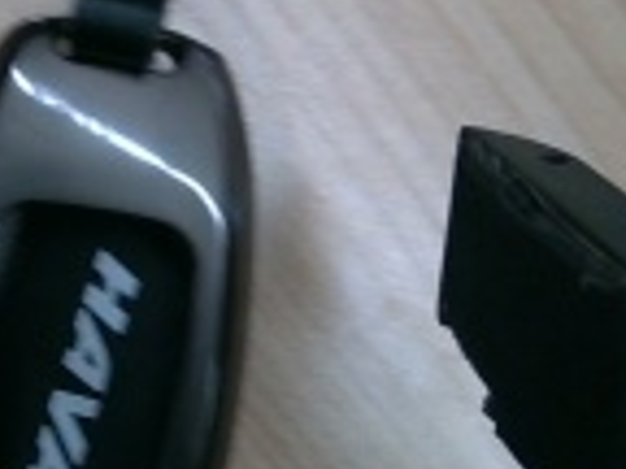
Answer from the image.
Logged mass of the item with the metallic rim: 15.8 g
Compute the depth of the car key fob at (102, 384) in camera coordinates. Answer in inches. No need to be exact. It's about 4 in away.
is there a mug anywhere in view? No, there's no mug in view.
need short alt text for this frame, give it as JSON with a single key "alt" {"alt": "Blurry close-up of a dark key fob with silver lettering on a light wood-grain surface, with a black gripper part at right"}
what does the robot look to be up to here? It looks like the gripper is near an object on the table, possibly to pick it up.
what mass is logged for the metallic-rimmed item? 15.8 g
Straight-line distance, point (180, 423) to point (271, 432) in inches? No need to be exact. About 1 in.
